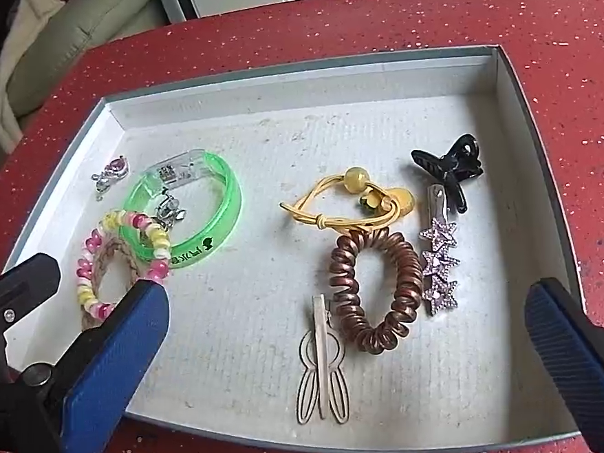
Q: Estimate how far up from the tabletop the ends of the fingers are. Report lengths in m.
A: I'd estimate 0.057 m.
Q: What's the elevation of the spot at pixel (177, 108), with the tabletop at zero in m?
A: Its height is 0.017 m.
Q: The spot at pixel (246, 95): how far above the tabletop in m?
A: Its height is 0.018 m.
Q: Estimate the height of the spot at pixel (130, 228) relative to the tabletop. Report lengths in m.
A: It's 0.025 m up.
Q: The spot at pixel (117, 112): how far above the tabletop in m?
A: Its height is 0.022 m.
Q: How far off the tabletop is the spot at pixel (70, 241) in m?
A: Its height is 0.000 m.
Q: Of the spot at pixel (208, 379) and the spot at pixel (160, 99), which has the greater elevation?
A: The spot at pixel (160, 99) is higher.
